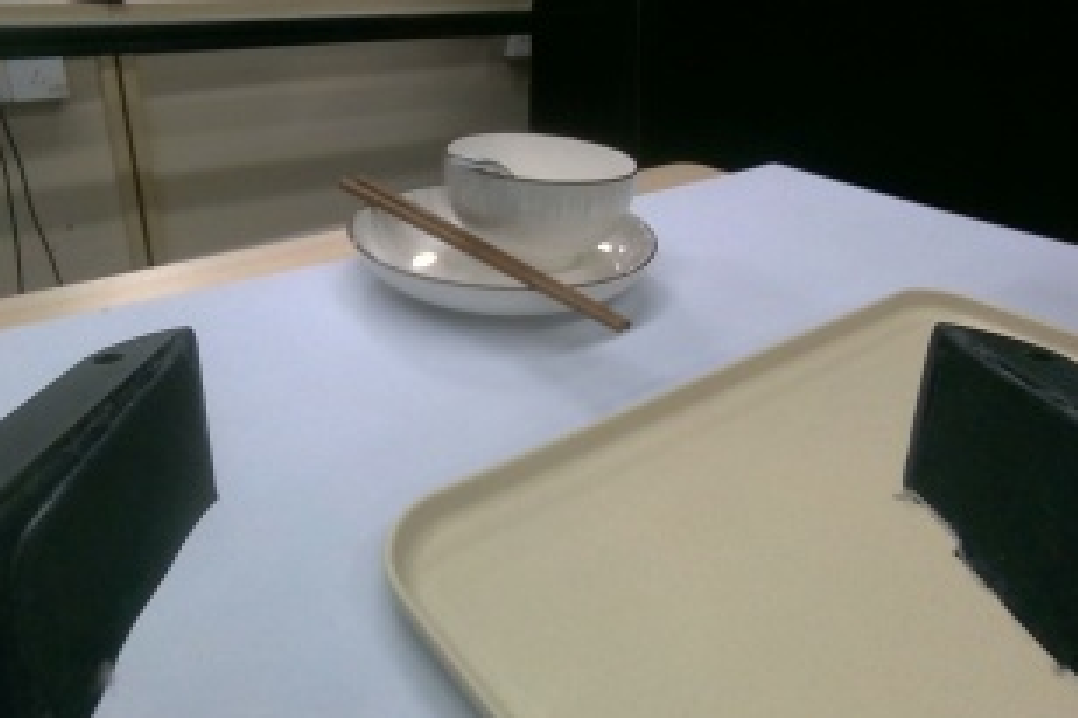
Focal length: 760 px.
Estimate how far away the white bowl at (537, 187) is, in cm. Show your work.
True size ≈ 10.1 cm
Edges: (445, 184), (624, 214)
Size in the image = √((624 - 445)² + (214 - 184)²) = 181 px
Depth = focal length × true size / size in the image = 760 × 10.1 / 181 = 42.4 cm
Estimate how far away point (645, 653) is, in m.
0.220
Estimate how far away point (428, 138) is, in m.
1.818
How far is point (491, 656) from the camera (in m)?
0.216
